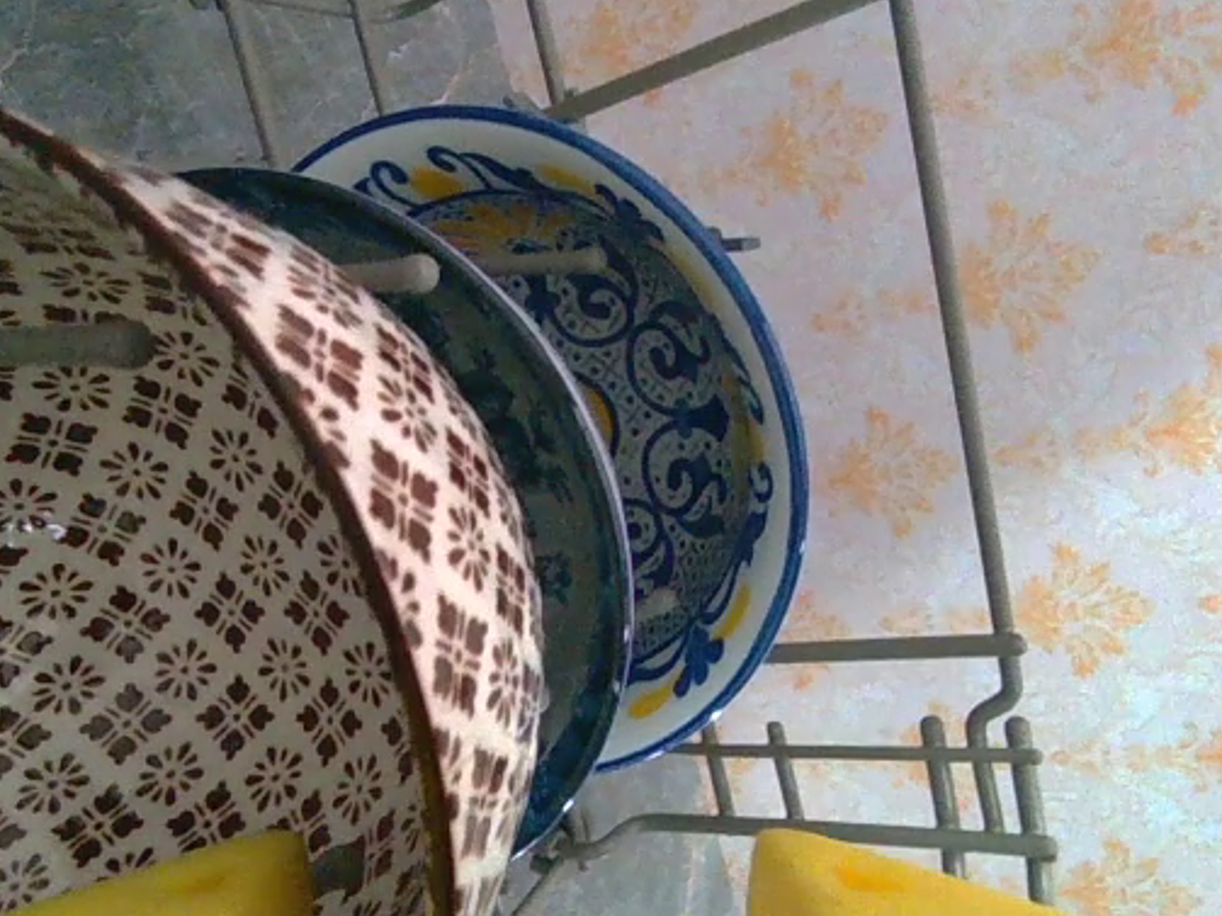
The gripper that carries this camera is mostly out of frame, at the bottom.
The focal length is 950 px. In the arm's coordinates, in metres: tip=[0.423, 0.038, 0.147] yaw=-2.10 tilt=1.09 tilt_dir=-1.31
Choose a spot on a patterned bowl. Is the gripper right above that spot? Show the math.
Patterned bowl: at (666, 338)
Spot straight below the gripper: (114, 831)
Error right in the image ≈ 0.050 m
Error up in the image ≈ 0.077 m
Image right, in the arm's axes = (cos(yaw), sin(yaw)) = (cos(-2.10), sin(-2.10)) = (-0.505, -0.863)
Image up, in the arm's axes = (-sin(yaw), cos(yaw)) = (0.863, -0.505)
Move = error right × image right + error up × image up = 0.050 × (-0.505, -0.863) + 0.077 × (0.863, -0.505) = (0.041, -0.082) m
Target = tip + move = (0.423, 0.038) + (0.041, -0.082) = (0.464, -0.044) m
Distance to move = √(0.041² + (-0.082)²) = 0.092 m
Lined up (within 0.02 m)? 0.092 ≥ 0.02, so no
